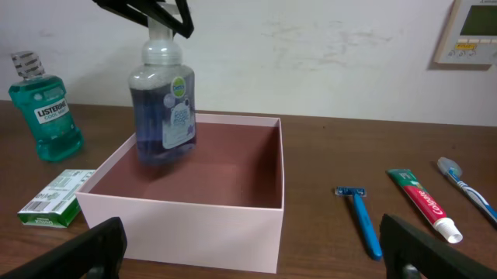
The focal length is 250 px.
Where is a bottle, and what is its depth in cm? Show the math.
Position in the image: (36, 93)
Endpoints: (19, 52), (68, 156)
Size in pixels = sqrt((68 - 19)^2 + (156 - 52)^2) = 115 px
True size: about 17.8 cm
Depth = focal length * true size / size in pixels = 250 * 17.8 / 115 = 38.7 cm
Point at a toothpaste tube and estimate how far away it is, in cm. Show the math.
Position in the image: (402, 177)
Endpoints: (396, 168), (458, 241)
Size in pixels = sqrt((458 - 396)^2 + (241 - 168)^2) = 96 px
True size: about 13.9 cm
Depth = focal length * true size / size in pixels = 250 * 13.9 / 96 = 36.2 cm
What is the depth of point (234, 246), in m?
0.239
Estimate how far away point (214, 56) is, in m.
0.579
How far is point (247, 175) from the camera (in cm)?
40.7
